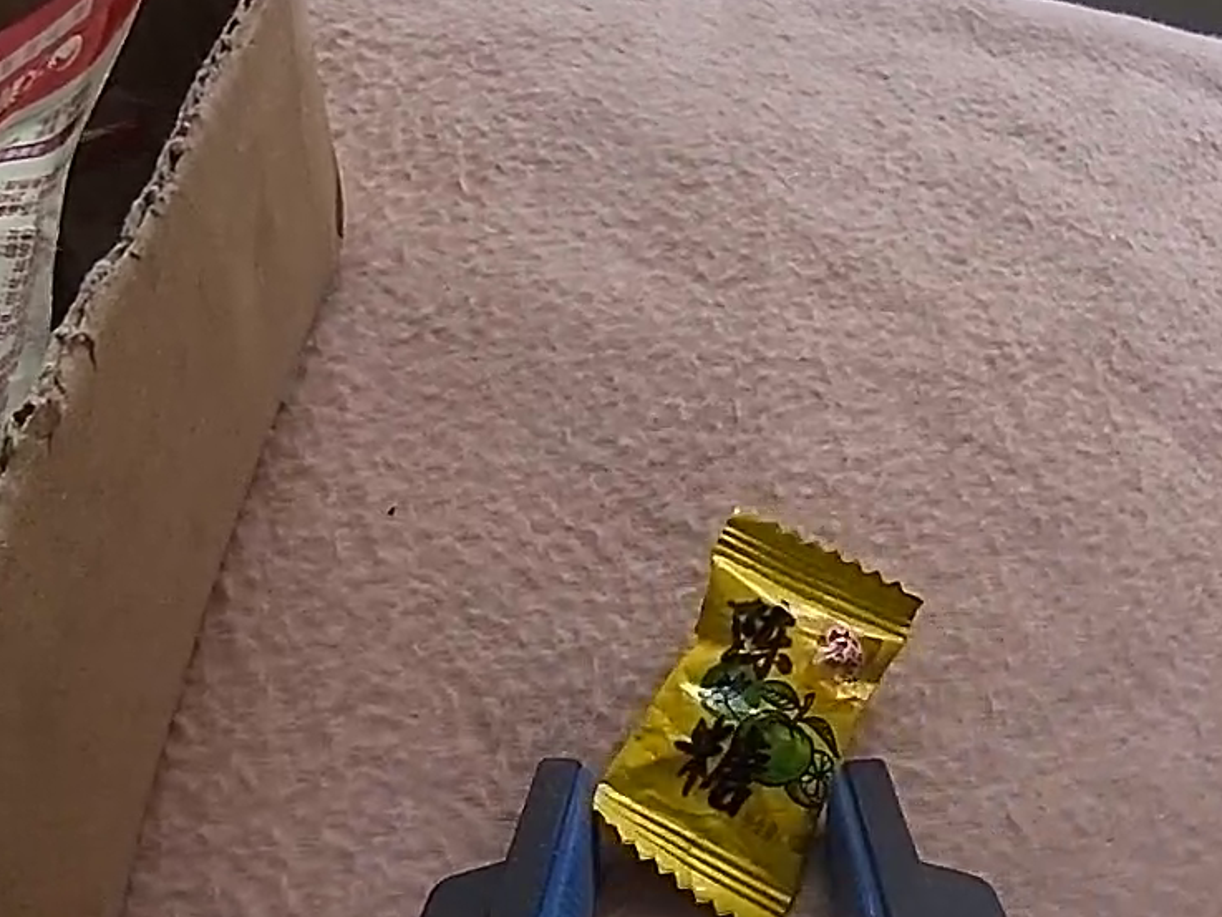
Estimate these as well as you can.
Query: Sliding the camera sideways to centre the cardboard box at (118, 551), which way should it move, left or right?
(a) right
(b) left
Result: b
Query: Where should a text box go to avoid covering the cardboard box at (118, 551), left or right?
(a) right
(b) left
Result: a
